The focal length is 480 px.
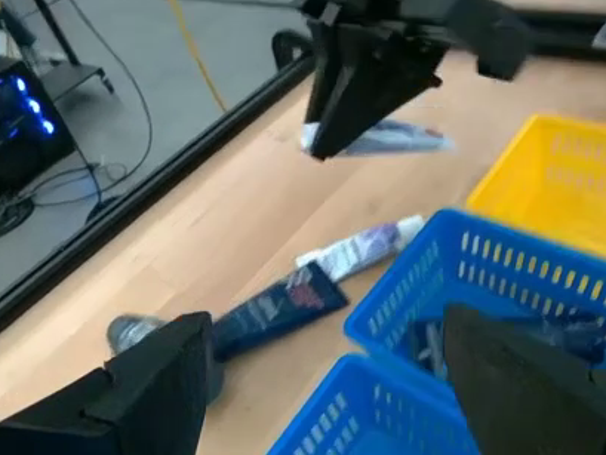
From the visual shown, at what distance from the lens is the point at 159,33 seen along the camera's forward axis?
3.413m

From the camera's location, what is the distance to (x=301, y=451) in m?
0.238

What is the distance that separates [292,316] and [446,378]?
0.108 metres

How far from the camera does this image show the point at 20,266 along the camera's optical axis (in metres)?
1.881

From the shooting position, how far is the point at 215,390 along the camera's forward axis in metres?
0.301

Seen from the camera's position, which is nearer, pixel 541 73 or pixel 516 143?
pixel 516 143

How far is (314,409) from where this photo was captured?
23.9 cm

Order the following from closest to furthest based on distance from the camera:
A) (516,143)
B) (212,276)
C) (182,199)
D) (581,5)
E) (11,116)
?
(516,143) → (212,276) → (182,199) → (581,5) → (11,116)

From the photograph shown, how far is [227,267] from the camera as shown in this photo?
40.0cm

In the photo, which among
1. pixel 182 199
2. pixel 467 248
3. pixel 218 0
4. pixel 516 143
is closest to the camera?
pixel 467 248

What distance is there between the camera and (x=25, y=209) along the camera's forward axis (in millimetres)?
2168

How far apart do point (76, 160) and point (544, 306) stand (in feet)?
8.225

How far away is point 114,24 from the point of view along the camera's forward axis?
3767 millimetres

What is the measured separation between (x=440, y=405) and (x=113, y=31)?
408.3 centimetres

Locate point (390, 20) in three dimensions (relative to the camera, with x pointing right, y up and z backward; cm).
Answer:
(4.5, 10.7, -25.1)

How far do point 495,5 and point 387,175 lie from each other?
0.803 ft

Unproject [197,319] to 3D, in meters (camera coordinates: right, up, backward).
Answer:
(-0.022, -0.019, -0.096)

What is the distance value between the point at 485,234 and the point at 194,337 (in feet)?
0.834

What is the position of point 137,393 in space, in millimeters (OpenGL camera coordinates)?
(-23, -23, -65)

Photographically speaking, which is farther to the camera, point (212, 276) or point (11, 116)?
point (11, 116)

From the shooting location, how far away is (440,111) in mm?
491

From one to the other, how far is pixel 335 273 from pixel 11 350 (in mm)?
277

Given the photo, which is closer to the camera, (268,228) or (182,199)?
(268,228)
